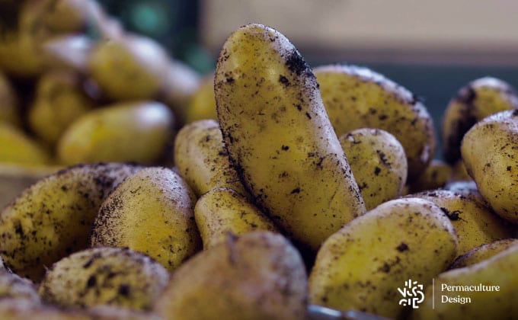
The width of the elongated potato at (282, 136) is 0.050 m.
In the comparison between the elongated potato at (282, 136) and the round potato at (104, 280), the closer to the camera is the round potato.
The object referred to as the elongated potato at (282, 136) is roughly 0.109 m long.
